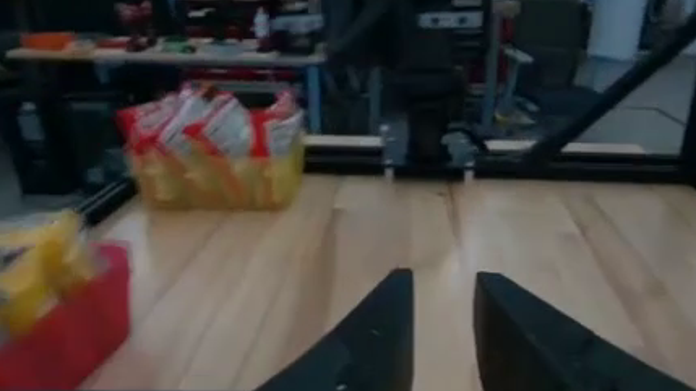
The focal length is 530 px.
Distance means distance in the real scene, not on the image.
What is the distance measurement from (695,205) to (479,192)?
27.3 centimetres

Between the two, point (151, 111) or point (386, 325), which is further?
point (151, 111)

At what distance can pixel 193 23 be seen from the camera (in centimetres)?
356.3

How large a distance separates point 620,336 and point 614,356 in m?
0.378

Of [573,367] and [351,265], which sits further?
[351,265]

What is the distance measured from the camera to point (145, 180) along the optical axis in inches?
24.02

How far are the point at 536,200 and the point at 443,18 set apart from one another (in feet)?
1.095

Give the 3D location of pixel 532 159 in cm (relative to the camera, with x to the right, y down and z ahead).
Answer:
(25.9, -5.0, 71.2)

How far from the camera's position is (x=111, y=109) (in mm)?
3007

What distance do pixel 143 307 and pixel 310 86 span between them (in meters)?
2.942

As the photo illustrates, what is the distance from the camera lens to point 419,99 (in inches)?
27.11

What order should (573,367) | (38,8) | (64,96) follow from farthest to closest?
1. (38,8)
2. (64,96)
3. (573,367)

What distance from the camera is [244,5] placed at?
138.80 inches

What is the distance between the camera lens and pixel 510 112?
3536 millimetres

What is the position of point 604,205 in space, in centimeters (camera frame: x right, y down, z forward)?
(31.9, 1.2, 62.3)

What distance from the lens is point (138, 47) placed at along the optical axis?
3.274m

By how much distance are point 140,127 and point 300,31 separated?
0.252m

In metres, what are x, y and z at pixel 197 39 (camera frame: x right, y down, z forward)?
(-0.951, -0.992, 3.481)

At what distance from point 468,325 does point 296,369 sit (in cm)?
36.8

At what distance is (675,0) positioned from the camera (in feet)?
14.816

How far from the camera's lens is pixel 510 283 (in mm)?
93

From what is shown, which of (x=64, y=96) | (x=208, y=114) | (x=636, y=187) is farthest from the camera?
(x=64, y=96)
